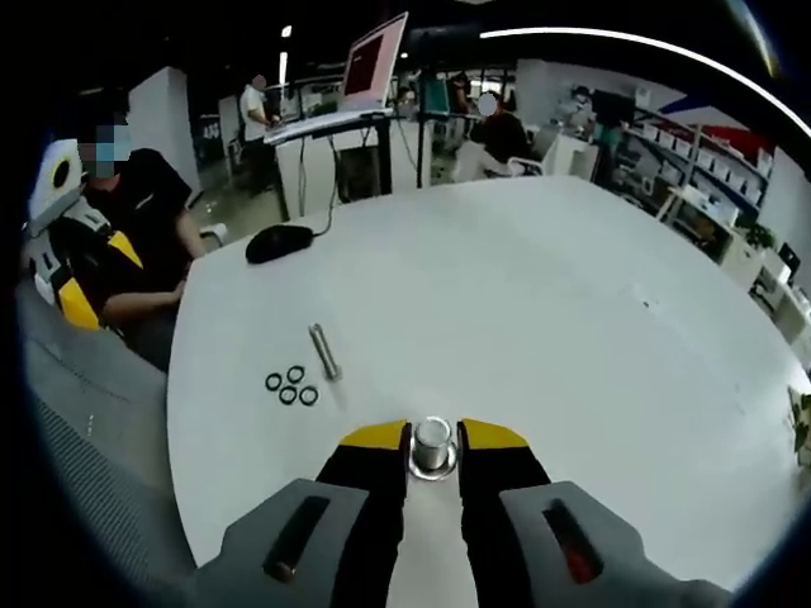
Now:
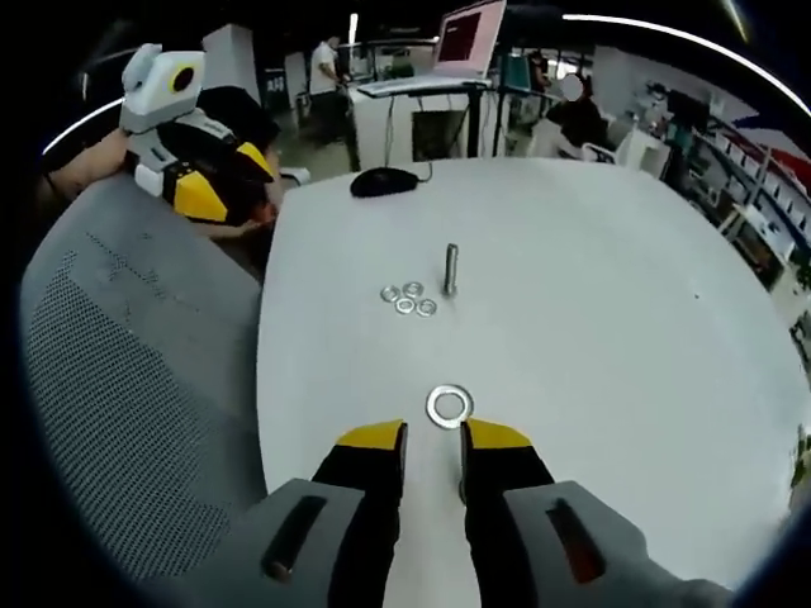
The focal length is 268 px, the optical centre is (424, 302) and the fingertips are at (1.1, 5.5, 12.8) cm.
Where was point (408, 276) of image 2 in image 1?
[293, 360]
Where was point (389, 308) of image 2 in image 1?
[275, 397]
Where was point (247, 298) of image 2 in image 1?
[155, 390]
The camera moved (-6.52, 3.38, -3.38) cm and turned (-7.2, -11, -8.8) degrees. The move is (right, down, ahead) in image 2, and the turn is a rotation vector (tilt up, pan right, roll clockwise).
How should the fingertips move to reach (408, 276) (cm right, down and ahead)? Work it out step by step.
In image 1: (293, 360)
Lens distortion: too large to triangulate
Estimated depth ≈ 28.9 cm
Right of the camera = (x - centre x) × depth / focal length = (408 - 424) × 28.9 / 268 = -1.7 cm
Down from the camera = (y - centre y) × depth / focal length = (276 - 302) × 28.9 / 268 = -2.8 cm
Offset = (right, down, depth) - fingertips = (-1.7, -2.8, 28.9) - (1.1, 5.5, 12.8) = (-2.8, -8.3, 16.1) cm
Between the fingers? no
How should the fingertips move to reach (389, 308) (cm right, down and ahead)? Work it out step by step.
In image 1: (275, 397)
Lens distortion: too large to triangulate
Estimated depth ≈ 26.1 cm
Right of the camera = (x - centre x) × depth / focal length = (389 - 424) × 26.1 / 268 = -3.4 cm
Down from the camera = (y - centre y) × depth / focal length = (308 - 302) × 26.1 / 268 = 0.6 cm
Offset = (right, down, depth) - fingertips = (-3.4, 0.6, 26.1) - (1.1, 5.5, 12.8) = (-4.5, -4.9, 13.3) cm
Between the fingers? no
